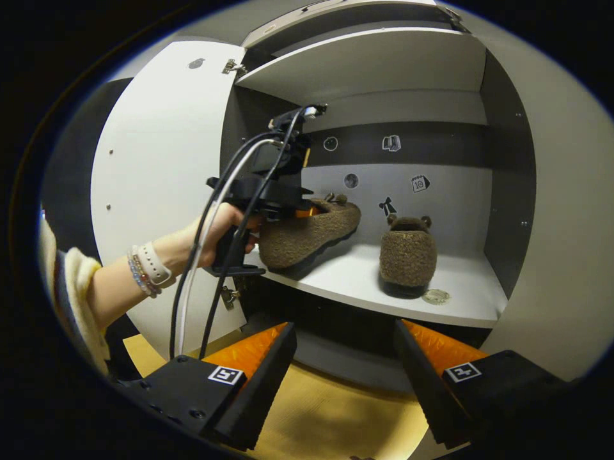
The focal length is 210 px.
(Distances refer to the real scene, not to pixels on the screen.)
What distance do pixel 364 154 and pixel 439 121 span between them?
0.682ft

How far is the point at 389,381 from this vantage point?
0.754 ft

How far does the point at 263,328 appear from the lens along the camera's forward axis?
420 millimetres

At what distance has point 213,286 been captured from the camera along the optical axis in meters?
0.376

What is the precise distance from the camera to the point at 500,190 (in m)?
0.226

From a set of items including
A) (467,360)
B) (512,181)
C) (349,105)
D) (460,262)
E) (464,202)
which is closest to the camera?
(467,360)

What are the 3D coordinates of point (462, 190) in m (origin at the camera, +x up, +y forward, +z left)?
(0.101, 0.335, -0.325)

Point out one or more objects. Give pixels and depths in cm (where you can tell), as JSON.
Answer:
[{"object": "small round disc", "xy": [437, 296], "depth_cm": 19.9}, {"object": "wooden floor", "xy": [329, 421]}]

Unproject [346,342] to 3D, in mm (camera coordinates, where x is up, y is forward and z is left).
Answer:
(-262, 352, -71)

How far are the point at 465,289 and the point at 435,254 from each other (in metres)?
0.085

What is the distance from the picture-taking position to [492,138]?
0.231 metres

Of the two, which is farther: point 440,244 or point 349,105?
point 349,105

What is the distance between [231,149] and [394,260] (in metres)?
0.393

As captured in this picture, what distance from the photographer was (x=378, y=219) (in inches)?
18.48

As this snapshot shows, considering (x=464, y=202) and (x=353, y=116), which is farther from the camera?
(x=353, y=116)

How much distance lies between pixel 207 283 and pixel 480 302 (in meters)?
0.456

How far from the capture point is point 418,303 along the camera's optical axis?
0.635 ft

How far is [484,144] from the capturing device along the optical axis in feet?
0.898
